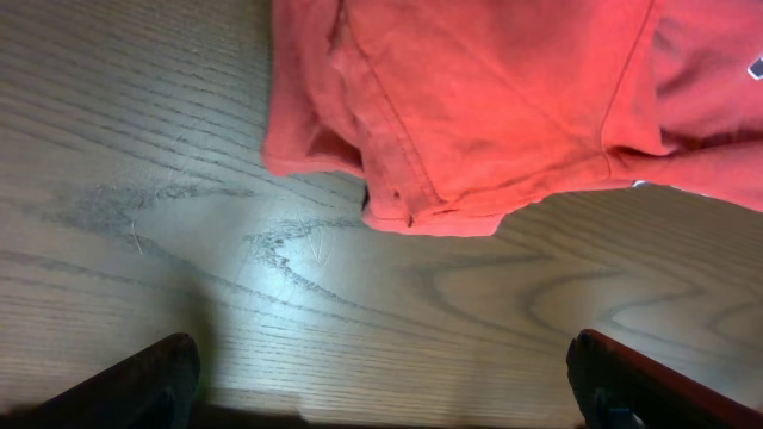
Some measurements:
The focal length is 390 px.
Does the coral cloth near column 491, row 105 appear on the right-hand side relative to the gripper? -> yep
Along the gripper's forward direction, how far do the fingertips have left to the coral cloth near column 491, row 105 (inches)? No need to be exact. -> about 5 in
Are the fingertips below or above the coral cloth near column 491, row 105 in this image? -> below
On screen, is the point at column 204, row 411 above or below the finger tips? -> below
